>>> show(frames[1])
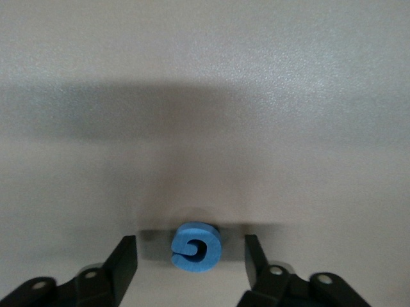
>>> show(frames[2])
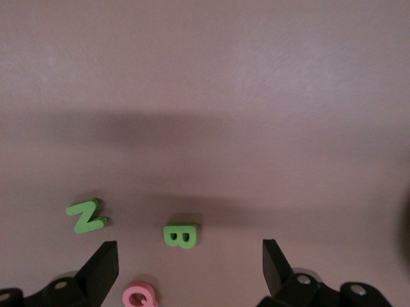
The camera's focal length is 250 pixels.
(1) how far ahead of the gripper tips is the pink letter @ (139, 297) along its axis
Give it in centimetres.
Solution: 8.2 centimetres
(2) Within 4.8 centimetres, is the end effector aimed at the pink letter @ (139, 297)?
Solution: nope
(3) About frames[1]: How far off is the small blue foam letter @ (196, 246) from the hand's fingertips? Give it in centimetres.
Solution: 2.1 centimetres
